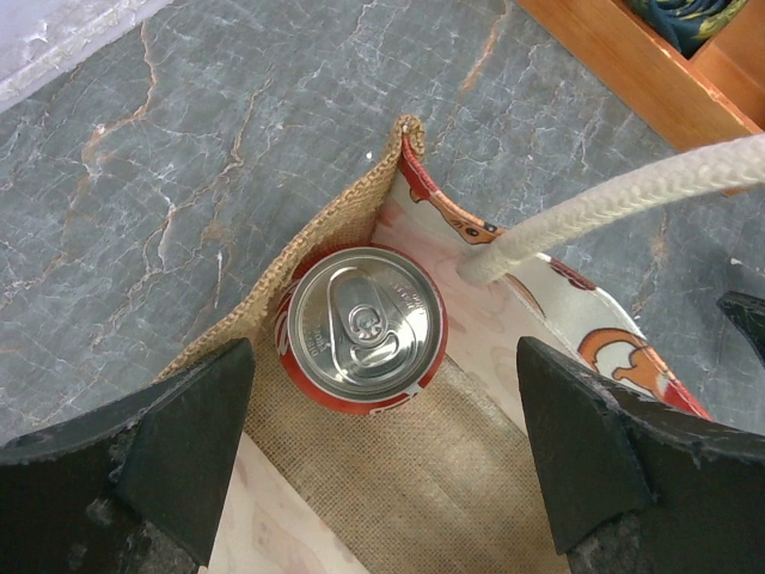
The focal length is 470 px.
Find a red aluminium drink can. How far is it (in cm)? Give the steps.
Pixel: (360, 317)
Edges: (293, 379), (433, 282)
Apparent span = sqrt((433 - 293)^2 + (379 - 282)^2) = 170 px
Physical span: about 5.9 cm
Depth = focal length * physical span / apparent span = 470 * 5.9 / 170 = 16.3 cm
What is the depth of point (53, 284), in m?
0.258
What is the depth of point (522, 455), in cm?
26.9
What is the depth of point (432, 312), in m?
0.166
